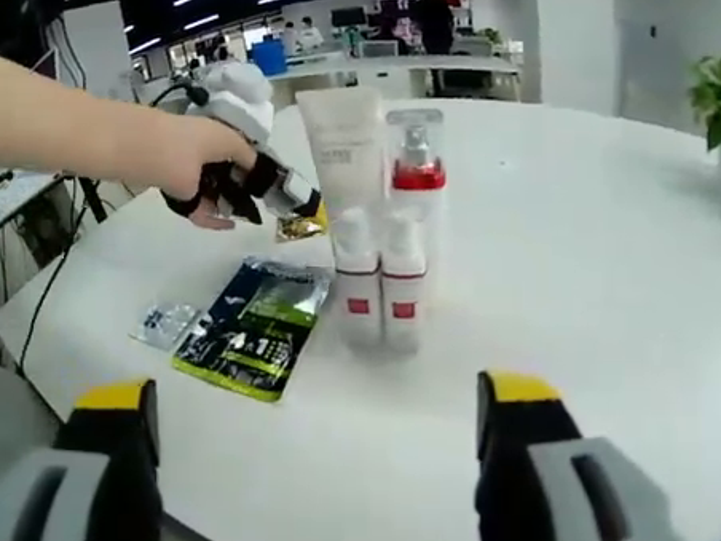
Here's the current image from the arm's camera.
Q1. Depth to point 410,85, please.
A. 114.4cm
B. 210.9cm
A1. B

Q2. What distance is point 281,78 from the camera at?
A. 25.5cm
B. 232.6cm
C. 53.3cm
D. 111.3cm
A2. B

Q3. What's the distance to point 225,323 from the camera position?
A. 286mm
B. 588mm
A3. A

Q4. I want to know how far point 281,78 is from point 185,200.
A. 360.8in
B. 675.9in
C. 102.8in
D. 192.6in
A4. C

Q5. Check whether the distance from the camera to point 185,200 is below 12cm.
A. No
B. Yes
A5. A

